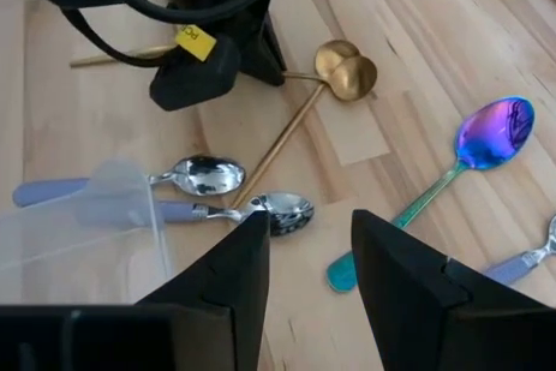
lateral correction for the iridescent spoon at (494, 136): Right
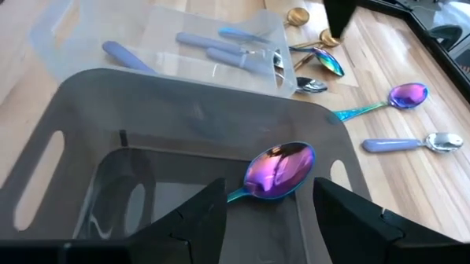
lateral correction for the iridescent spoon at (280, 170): Right
